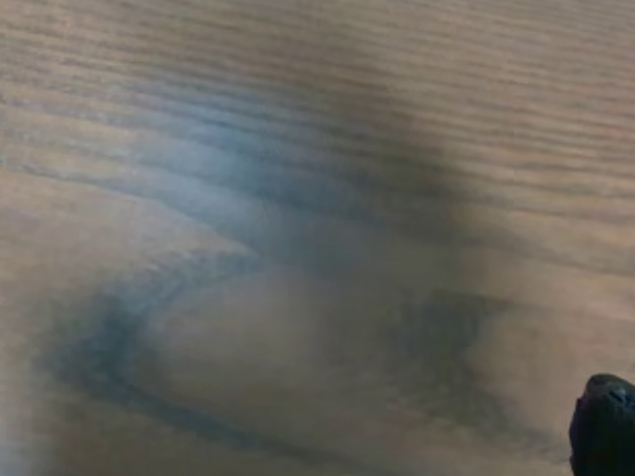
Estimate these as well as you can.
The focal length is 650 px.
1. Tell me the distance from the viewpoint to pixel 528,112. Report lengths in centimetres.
23.1
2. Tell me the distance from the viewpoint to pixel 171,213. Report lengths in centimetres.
18.2
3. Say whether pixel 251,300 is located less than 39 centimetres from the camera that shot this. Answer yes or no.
Yes
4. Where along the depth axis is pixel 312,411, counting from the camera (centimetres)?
17.6
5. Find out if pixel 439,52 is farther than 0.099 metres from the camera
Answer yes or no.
Yes
